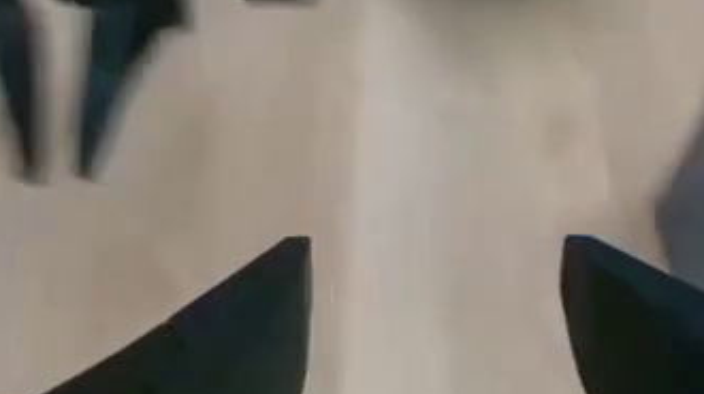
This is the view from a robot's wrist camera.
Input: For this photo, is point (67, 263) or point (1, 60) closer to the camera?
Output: point (1, 60)
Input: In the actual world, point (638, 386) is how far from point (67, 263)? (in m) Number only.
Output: 0.289
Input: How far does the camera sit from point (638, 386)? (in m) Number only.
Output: 0.083
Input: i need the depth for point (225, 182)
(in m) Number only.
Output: 0.347
